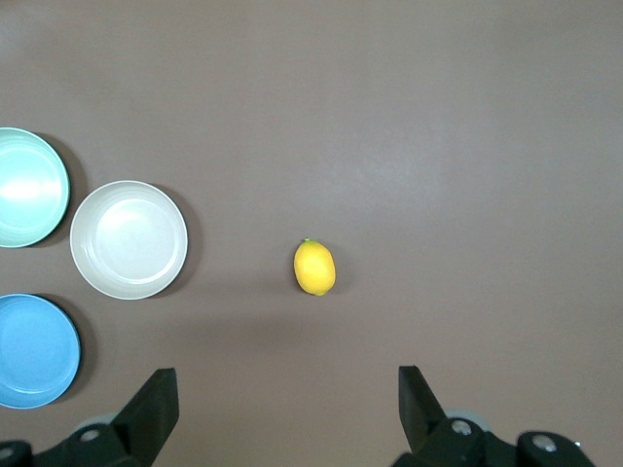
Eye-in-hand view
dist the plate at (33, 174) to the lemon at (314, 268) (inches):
20
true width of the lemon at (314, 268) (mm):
62
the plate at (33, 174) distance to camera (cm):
63
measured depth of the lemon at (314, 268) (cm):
57
